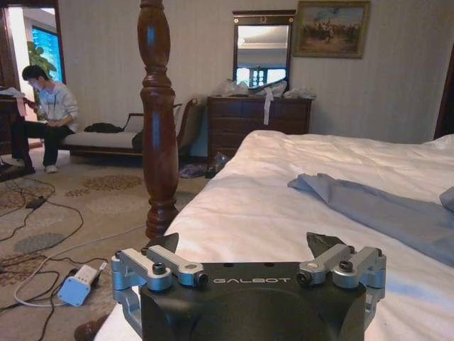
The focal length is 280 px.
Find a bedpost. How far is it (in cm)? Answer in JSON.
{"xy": [158, 121], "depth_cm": 72.4}
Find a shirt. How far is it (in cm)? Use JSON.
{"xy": [386, 212], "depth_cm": 44.6}
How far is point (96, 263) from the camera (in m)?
1.418
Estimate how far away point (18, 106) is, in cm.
281.6
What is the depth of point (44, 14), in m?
3.987
